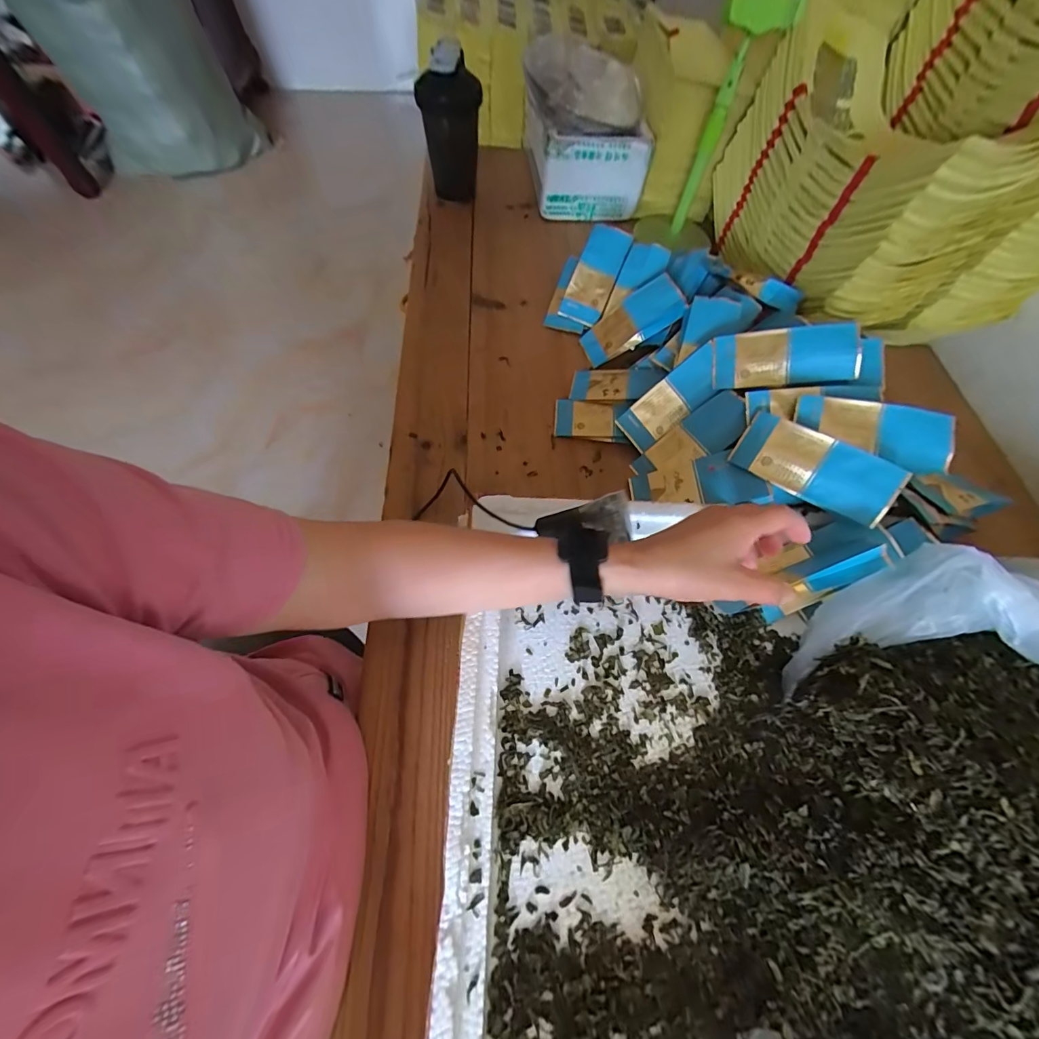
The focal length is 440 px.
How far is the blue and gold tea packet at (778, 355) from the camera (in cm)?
44.5
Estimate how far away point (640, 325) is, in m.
0.54
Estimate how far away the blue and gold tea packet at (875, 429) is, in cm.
39.9
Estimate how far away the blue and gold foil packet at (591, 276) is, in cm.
59.0
